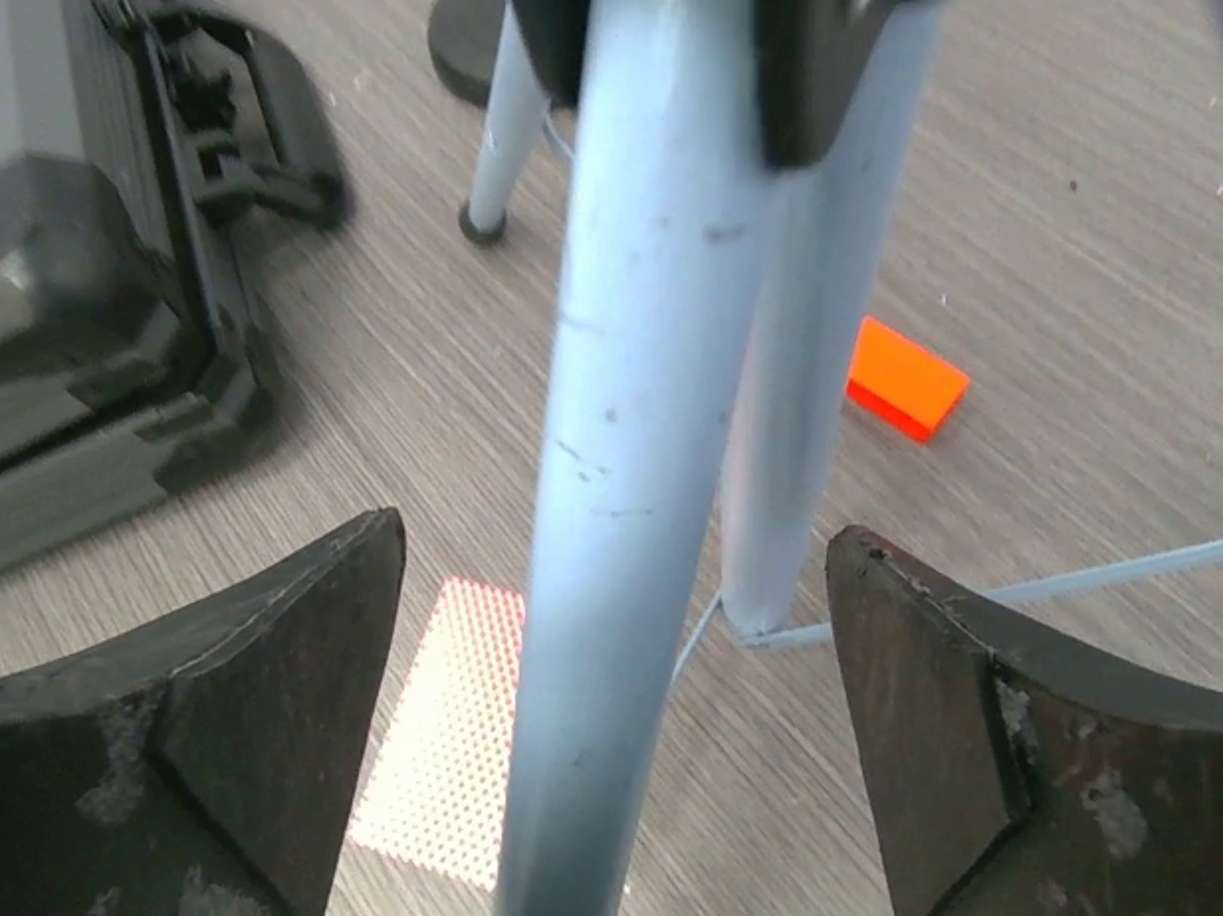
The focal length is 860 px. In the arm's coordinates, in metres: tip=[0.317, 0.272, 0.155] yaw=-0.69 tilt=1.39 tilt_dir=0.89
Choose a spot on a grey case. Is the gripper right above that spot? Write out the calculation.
Grey case: at (24, 351)
Going straight down, the gripper lands at: (657, 713)
Offset right in the picture ~ -0.165 m
Offset up in the picture ~ 0.075 m
Picture right, in the arm's axes = (cos(yaw), sin(yaw)) = (cos(-0.69), sin(-0.69)) = (0.771, -0.637)
Picture up, in the arm's axes = (-sin(yaw), cos(yaw)) = (0.637, 0.771)
Move = offset right * picture right + offset up * picture up = -0.165 * (0.771, -0.637) + 0.075 * (0.637, 0.771) = (-0.079, 0.163) m
Target = tip + move = (0.317, 0.272) + (-0.079, 0.163) = (0.238, 0.435) m
Distance to move = sqrt((-0.079)**2 + 0.163**2) = 0.181 m
Lined up (within 0.02 m)? 0.181 >= 0.02, so no
